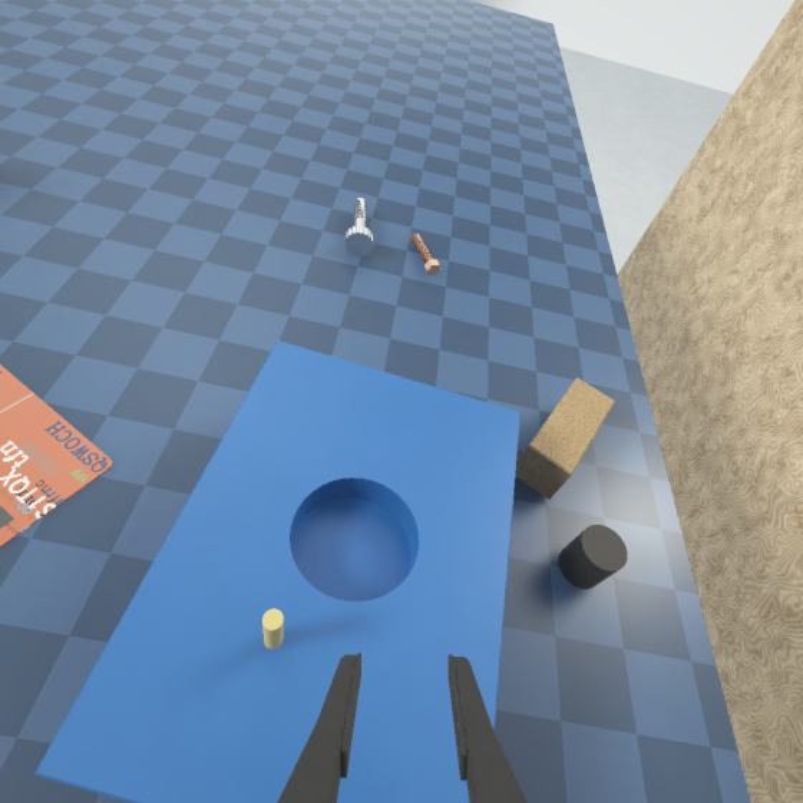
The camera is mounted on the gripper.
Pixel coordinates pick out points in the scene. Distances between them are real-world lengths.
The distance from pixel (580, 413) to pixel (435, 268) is 0.15 meters.
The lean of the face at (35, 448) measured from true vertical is 90 deg.
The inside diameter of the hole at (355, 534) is 0.04 meters.
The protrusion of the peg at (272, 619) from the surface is 0.02 meters.
